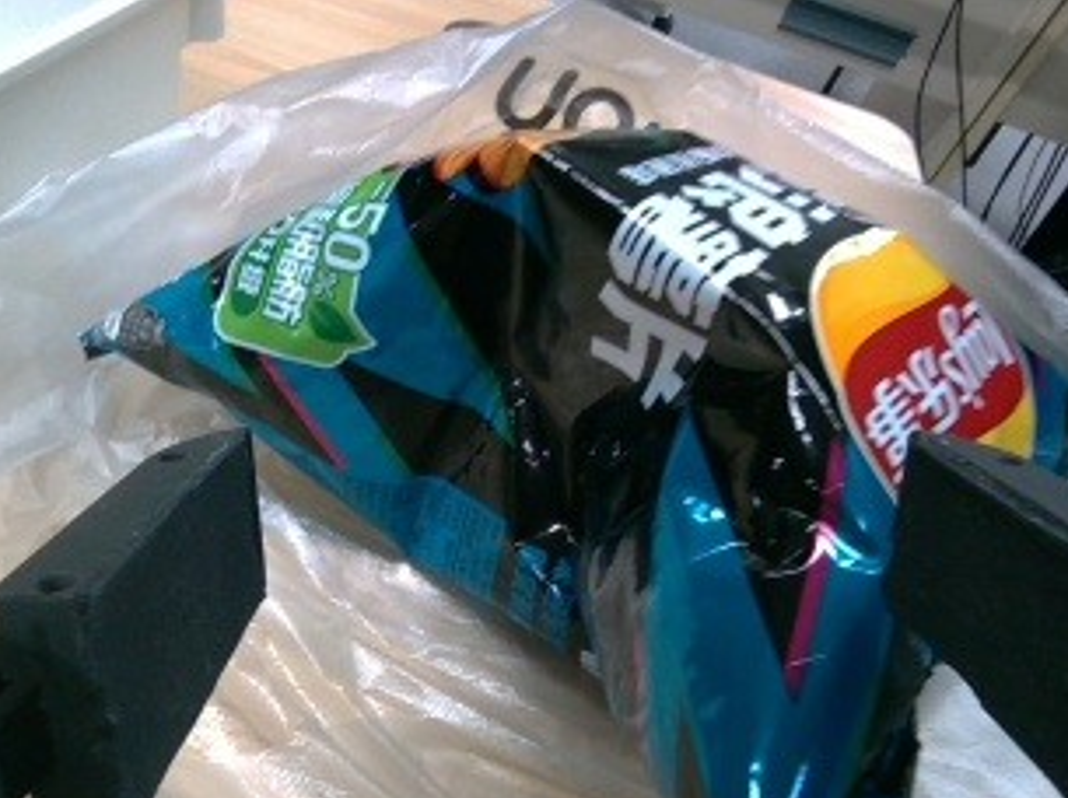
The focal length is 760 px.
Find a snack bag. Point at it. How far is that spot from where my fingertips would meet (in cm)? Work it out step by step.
Where the fingertips would meet: at (566, 460), depth ≈ 11.2 cm
Snack bag: at (597, 355), depth ≈ 14.4 cm
Forward = object depth - fingertip depth = 14.4 - 11.2 = 3.2 cm
Right of the fingertips ≈ 0.8 cm
Down from the fingertips ≈ -1.8 cm
Distance = √(forward² + right² + down²) = √(3.2² + 0.8² + (-1.8)²) = 3.8 cm
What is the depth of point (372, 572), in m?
0.187
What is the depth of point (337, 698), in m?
0.166
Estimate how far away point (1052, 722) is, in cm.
7.0
